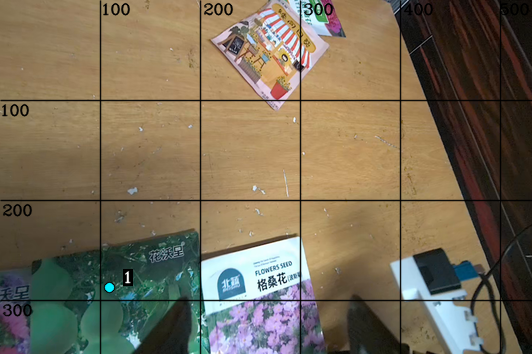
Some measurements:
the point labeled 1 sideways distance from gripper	Left 0.12 m
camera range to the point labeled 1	0.19 m
